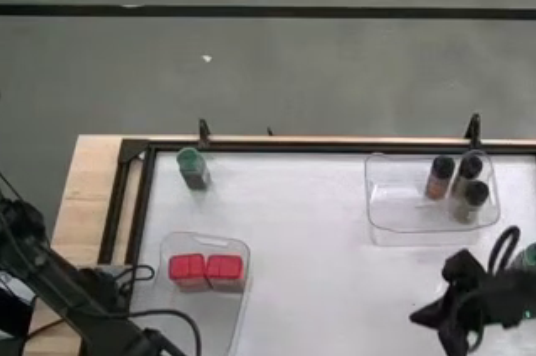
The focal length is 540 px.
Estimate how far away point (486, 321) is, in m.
0.720
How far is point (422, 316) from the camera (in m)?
0.778
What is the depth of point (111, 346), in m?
0.620
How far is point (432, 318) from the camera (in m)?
0.770
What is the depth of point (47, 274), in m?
0.627
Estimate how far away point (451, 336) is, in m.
0.672
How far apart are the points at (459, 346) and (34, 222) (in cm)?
55.8
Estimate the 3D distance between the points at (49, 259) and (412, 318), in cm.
49.0
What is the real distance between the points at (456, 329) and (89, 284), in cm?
59.6
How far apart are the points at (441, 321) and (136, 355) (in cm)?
37.6
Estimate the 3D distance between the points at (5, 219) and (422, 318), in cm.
57.1
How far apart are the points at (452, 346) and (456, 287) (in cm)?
7.5
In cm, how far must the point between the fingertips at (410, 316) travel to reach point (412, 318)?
0.7
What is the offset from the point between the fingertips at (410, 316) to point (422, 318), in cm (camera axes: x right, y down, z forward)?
1.4, -0.1, -2.0
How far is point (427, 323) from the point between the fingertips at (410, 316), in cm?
3.1
